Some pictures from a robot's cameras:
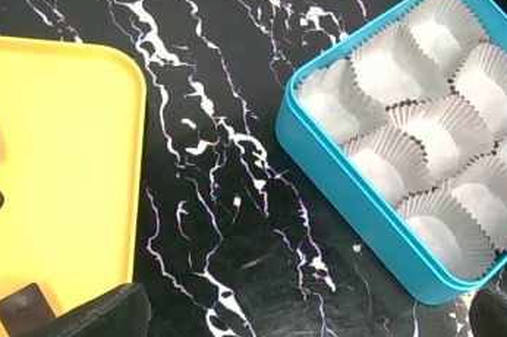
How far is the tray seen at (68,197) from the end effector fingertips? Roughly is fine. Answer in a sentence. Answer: The tray seen at (68,197) sits 28 cm from the gripper's fingertips.
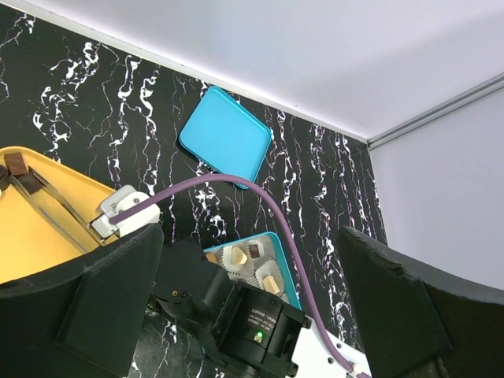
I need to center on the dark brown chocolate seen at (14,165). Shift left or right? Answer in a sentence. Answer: In the photo, the dark brown chocolate seen at (14,165) is found to the left of the gripper.
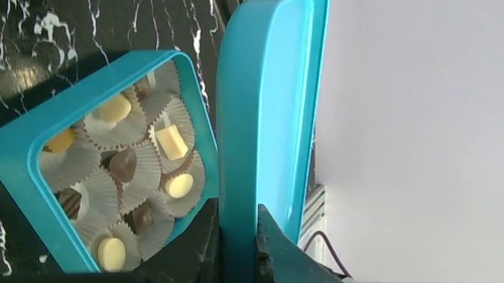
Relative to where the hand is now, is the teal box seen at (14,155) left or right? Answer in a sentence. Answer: To reach the teal box seen at (14,155), the hand has to go left.
